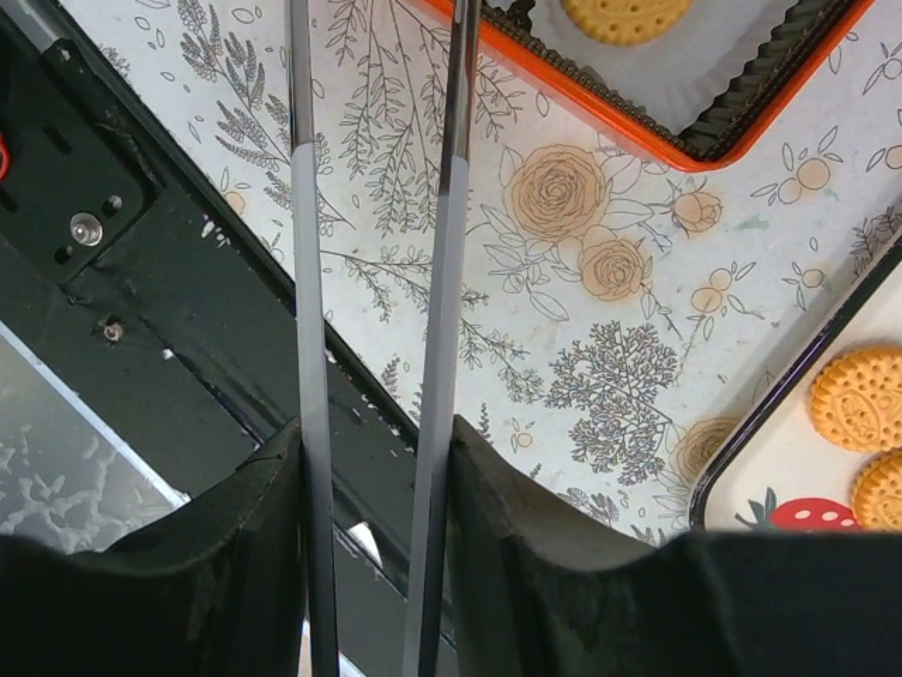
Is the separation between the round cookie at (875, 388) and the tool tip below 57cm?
Yep
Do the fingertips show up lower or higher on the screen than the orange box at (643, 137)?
Lower
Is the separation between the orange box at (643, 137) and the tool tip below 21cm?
Yep
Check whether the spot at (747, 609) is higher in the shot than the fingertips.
Nope
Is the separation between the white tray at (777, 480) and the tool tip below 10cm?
Nope
